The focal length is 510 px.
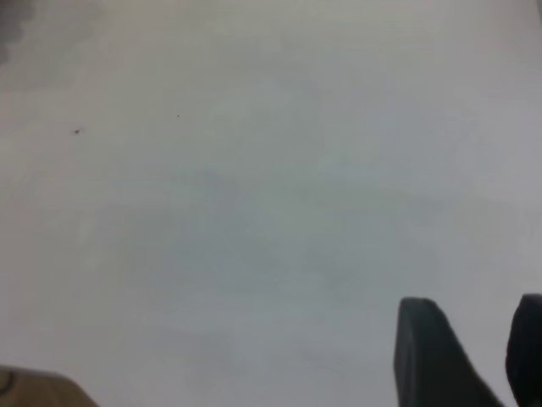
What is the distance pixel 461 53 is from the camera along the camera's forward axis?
0.61 metres

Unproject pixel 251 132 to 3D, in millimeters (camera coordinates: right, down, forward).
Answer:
(-16, -80, 548)

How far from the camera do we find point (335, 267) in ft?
1.53

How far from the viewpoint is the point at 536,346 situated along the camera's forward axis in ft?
0.38

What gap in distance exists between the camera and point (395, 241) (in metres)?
0.48

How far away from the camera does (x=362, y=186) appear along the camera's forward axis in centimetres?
51.4

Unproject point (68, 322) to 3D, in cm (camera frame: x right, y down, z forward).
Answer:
(-16.9, 9.8, 44.2)

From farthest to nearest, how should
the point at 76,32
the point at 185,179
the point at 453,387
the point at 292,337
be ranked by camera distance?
1. the point at 76,32
2. the point at 185,179
3. the point at 292,337
4. the point at 453,387

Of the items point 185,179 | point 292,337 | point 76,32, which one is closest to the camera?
point 292,337

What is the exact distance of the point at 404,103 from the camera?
1.870ft

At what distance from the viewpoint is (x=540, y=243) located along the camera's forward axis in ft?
1.58

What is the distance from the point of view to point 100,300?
1.484ft

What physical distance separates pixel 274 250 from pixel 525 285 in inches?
8.80

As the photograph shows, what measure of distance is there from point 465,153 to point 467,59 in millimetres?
139

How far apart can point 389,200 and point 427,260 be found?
7.0 centimetres

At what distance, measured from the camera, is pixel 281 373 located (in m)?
0.42

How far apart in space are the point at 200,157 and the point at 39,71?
0.737 feet

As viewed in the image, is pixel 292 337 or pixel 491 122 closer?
pixel 292 337

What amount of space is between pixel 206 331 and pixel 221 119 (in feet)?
0.77

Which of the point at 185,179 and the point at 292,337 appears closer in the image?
the point at 292,337

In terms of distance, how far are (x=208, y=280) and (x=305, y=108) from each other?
224 millimetres

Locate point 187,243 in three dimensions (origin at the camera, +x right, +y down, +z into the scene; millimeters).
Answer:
(-74, 34, 481)

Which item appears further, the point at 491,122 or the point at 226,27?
the point at 226,27
